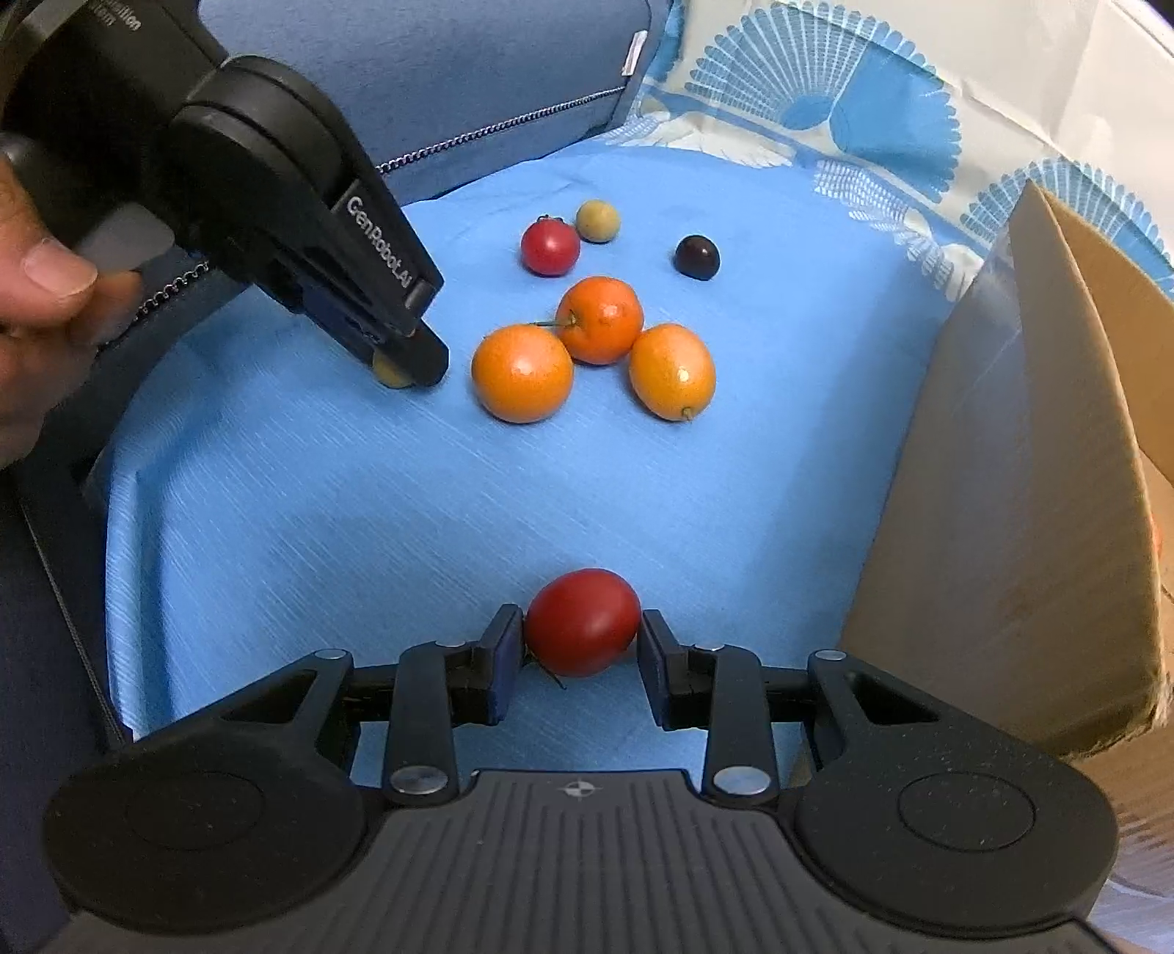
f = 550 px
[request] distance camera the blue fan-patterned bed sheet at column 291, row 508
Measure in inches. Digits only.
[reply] 7.1
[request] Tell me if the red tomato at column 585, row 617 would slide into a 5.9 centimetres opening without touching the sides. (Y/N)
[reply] Y
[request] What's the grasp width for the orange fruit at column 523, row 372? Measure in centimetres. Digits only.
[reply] 3.9
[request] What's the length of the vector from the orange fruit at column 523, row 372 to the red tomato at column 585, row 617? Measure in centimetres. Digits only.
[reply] 10.2
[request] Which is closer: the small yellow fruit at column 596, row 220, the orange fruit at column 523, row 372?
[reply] orange fruit
